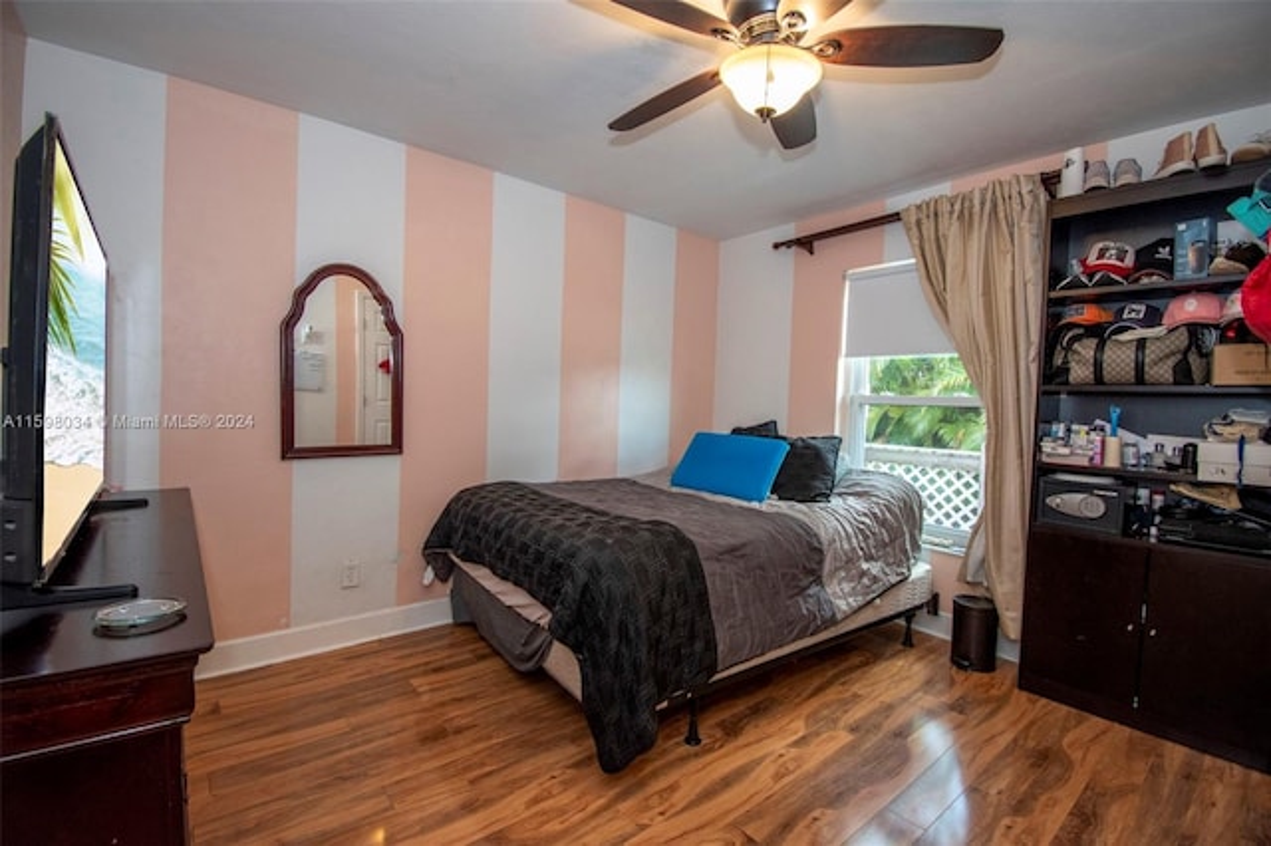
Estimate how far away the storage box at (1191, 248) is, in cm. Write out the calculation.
Edge pixels: (1194, 219), (1194, 278)
Real size ≈ 22.8 cm
Size in pixels = 278 − 219 = 59 px
Focal length ≈ 580 px
Depth = focal length × real size / size in pixels = 580 × 22.8 / 59 = 224.1 cm
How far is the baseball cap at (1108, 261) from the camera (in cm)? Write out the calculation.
Edge pixels: (1081, 259), (1134, 259)
Real size ≈ 22.3 cm
Size in pixels = 1134 − 1081 = 53 px
Depth = focal length × real size / size in pixels = 580 × 22.3 / 53 = 244.0 cm
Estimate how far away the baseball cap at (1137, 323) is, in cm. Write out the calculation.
Edge pixels: (1106, 332), (1163, 329)
Real size ≈ 23.5 cm
Size in pixels = √((1163 − 1106)² + (332 − 329)²) = 57 px
Depth = focal length × real size / size in pixels = 580 × 23.5 / 57 = 239.1 cm
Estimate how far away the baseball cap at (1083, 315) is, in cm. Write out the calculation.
Edge pixels: (1062, 315), (1113, 315)
Real size ≈ 21.7 cm
Size in pixels = 1113 − 1062 = 51 px
Depth = focal length × real size / size in pixels = 580 × 21.7 / 51 = 246.8 cm
